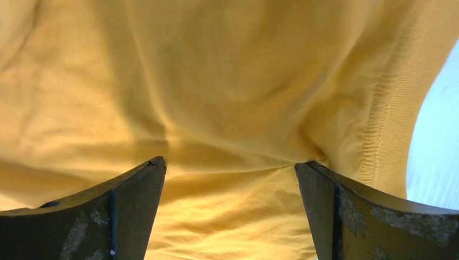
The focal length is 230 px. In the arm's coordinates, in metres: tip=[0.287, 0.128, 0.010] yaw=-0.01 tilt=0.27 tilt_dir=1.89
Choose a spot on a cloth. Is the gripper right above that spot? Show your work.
Cloth: at (243, 88)
Where the gripper would land: (230, 161)
Gap right in the image ≈ 0.007 m
Gap up in the image ≈ 0.050 m
Image right, in the arm's axes = (cos(yaw), sin(yaw)) = (cos(-0.01), sin(-0.01)) = (1.000, -0.010)
Image up, in the arm's axes = (-sin(yaw), cos(yaw)) = (0.010, 1.000)
Move = gap right · image right + gap up · image up = 0.007 · (1.000, -0.010) + 0.050 · (0.010, 1.000) = (0.007, 0.050) m
Goal = tip + move = (0.287, 0.128) + (0.007, 0.050) = (0.294, 0.178) m
Distance to move = √(0.007² + 0.050²) = 0.050 m
Lined up (within 0.02 m)? 0.050 ≥ 0.02, so no
